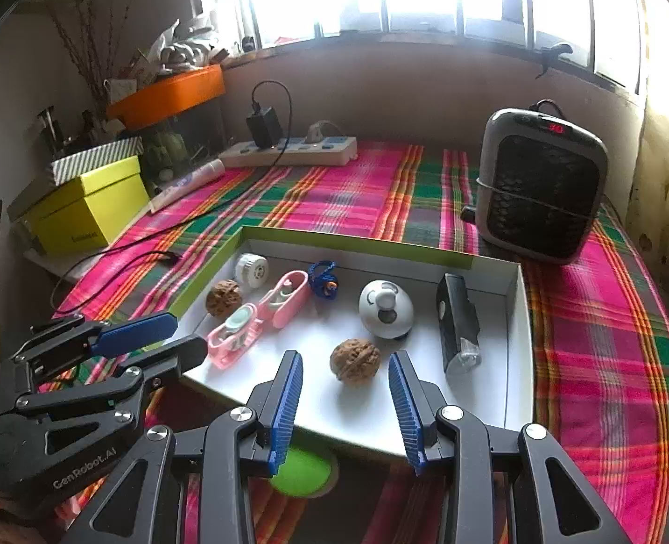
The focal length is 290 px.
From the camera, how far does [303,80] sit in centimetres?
49.6

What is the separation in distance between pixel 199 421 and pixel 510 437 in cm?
18.1

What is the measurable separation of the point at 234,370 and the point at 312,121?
528 mm

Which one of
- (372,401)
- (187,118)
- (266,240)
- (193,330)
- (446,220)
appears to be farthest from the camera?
(187,118)

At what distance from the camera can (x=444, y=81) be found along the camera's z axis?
413 millimetres

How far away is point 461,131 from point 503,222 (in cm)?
33.6

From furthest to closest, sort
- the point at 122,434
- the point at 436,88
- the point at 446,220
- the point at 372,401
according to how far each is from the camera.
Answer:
the point at 436,88
the point at 446,220
the point at 372,401
the point at 122,434

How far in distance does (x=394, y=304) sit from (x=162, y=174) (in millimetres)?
579

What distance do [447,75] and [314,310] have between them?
0.482 metres

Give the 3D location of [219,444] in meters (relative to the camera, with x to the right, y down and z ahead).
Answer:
(-0.031, 0.046, 0.062)

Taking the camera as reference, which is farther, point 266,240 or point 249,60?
point 249,60

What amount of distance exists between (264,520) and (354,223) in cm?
27.2

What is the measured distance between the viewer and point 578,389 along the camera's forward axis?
134mm

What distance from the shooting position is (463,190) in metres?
0.339

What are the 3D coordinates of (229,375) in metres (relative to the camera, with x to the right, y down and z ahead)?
(-0.074, 0.072, 0.183)

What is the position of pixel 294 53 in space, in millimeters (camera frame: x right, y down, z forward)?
(-85, -452, 466)

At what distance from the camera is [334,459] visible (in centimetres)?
11.7

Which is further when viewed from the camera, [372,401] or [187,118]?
[187,118]

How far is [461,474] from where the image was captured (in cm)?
5.1

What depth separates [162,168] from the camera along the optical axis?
515 mm

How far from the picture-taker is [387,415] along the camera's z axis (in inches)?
6.00

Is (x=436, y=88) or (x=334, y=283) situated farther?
(x=436, y=88)

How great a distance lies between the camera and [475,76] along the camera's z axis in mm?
385
